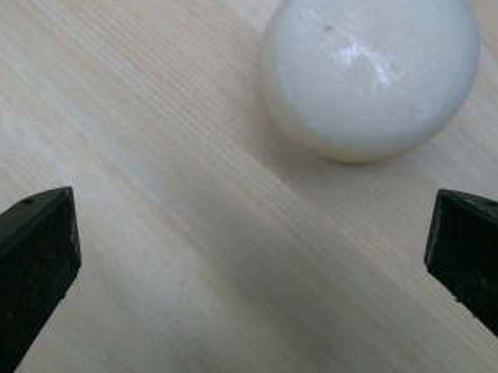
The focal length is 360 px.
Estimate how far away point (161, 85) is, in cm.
15.0
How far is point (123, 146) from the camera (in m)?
0.15
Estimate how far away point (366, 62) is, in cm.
10.4
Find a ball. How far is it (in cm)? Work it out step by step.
Position in the image: (371, 66)
Edge pixels: (261, 71), (475, 71)
Size in pixels = 475 - 261 = 214 px
True size: about 6.4 cm
Distance = focal length * true size / size in pixels = 360 * 6.4 / 214 = 10.8 cm
